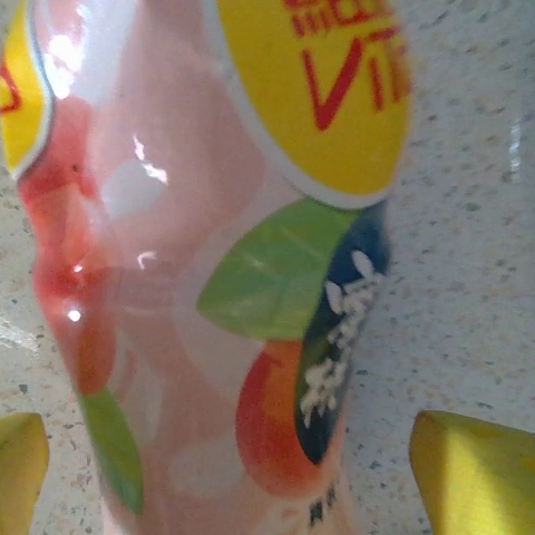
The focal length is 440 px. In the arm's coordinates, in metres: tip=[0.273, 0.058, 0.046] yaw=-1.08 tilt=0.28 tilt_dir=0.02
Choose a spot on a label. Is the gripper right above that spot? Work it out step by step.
Label: at (25, 100)
Where the gripper would land: (227, 434)
Offset right in the image ≈ -0.031 m
Offset up in the image ≈ 0.065 m
Image right, in the arm's axes = (cos(yaw), sin(yaw)) = (cos(-1.08), sin(-1.08)) = (0.471, -0.882)
Image up, in the arm's axes = (-sin(yaw), cos(yaw)) = (0.882, 0.471)
Move = offset right * image right + offset up * image up = -0.031 * (0.471, -0.882) + 0.065 * (0.882, 0.471) = (0.043, 0.058) m
Target = tip + move = (0.273, 0.058) + (0.043, 0.058) = (0.316, 0.116) m
Distance to move = sqrt(0.043^2 + 0.058^2) = 0.072 m
Lined up (within 0.02 m)? 0.072 >= 0.02, so no
